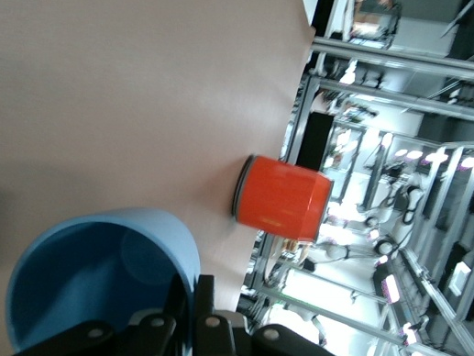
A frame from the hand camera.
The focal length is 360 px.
will need to grip the orange can, how wide is it
Answer: ~201 mm
Which is nearer to the camera, would you say: the light-blue cup or the orange can?
Answer: The light-blue cup
